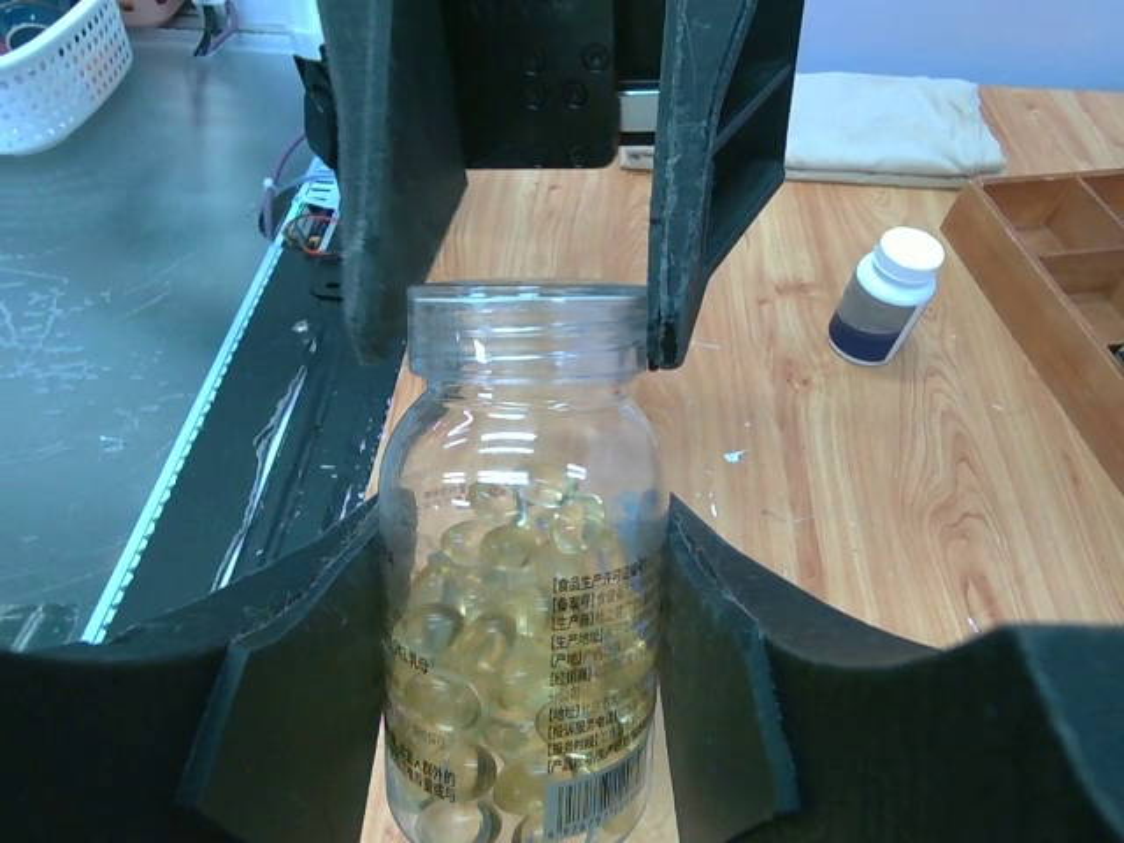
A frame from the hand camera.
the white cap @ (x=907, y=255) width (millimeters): 37
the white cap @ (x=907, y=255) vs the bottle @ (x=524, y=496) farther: white cap
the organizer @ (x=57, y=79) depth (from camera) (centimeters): 58.2
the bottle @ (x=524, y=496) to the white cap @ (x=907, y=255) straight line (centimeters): 40.1
